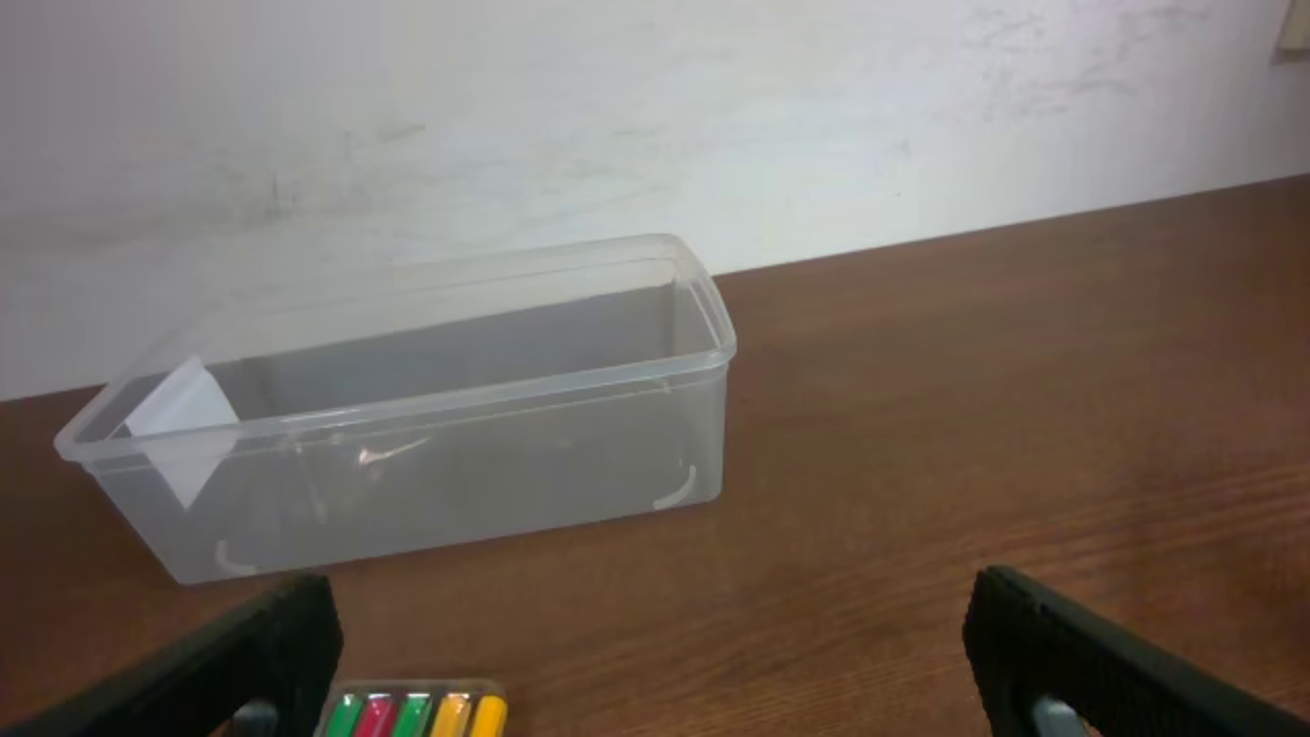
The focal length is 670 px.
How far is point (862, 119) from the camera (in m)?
0.624
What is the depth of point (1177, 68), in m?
0.675
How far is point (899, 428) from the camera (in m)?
0.415
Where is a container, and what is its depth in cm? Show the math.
Position in the image: (398, 410)
Edge pixels: (77, 461), (730, 358)
Size in pixels = √((730 − 77)² + (461 − 358)²) = 661 px
Physical size ≈ 29.3 cm
Depth = focal length × physical size / size in pixels = 670 × 29.3 / 661 = 29.7 cm
